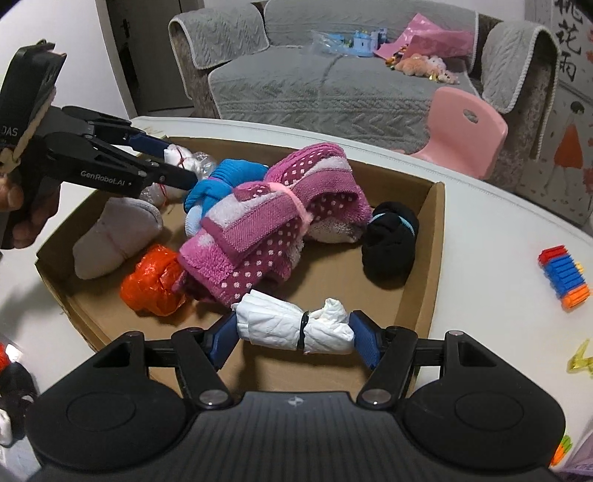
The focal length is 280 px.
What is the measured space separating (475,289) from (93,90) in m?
1.722

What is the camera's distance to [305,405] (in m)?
0.051

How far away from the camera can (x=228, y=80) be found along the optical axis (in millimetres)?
1007

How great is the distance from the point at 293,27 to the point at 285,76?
0.608 m

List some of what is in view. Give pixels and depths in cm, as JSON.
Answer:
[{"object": "cardboard box", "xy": [426, 260], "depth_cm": 15.6}]

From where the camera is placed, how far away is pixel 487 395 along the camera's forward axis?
0.044 m

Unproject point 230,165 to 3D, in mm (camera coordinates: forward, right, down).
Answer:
(228, -56, -77)

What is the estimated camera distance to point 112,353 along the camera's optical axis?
71 mm

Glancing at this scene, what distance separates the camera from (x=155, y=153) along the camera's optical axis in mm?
240

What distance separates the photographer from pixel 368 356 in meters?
0.107

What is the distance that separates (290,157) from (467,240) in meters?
0.175

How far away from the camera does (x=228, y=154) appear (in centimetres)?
27.2

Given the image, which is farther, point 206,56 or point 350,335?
point 206,56

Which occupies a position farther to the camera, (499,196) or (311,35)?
(311,35)

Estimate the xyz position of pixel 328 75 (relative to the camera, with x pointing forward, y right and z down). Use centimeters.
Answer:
(86.0, 12.5, -65.4)

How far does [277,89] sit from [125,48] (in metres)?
1.972

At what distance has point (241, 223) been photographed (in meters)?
0.157

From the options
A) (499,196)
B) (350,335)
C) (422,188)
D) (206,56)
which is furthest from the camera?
(206,56)
